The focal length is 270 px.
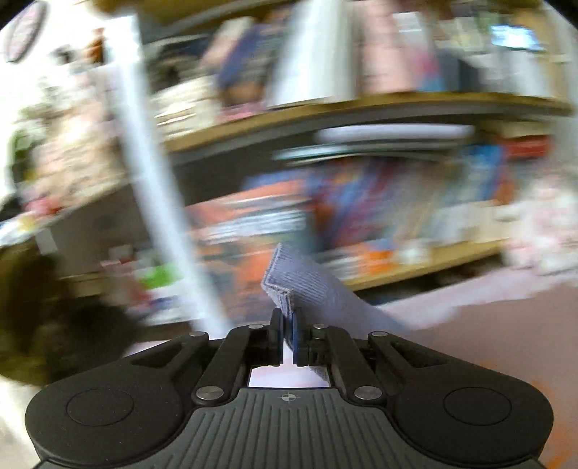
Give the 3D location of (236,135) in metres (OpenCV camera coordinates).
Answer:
(-0.083, -0.176, 0.385)

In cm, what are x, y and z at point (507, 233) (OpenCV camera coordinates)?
(41.3, -2.9, 39.2)

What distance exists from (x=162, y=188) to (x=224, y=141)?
155 mm

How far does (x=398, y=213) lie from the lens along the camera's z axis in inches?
18.31

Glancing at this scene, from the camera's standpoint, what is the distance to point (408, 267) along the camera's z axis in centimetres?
43.0

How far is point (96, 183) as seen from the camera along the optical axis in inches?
14.04

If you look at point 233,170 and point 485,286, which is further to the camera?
point 233,170

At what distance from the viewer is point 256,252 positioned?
37.5 cm

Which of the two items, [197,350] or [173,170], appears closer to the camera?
[197,350]

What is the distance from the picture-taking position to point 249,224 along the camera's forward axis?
0.369m

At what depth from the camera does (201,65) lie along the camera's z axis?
0.341 meters

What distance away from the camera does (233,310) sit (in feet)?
1.331

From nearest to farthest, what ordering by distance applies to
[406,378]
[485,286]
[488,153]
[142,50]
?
[406,378] → [142,50] → [485,286] → [488,153]

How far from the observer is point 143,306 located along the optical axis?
1.734ft

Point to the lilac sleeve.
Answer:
(299, 284)

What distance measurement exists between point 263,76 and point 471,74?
1.122 ft

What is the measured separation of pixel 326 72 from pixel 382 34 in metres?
0.117

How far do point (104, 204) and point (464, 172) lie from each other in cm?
88.2
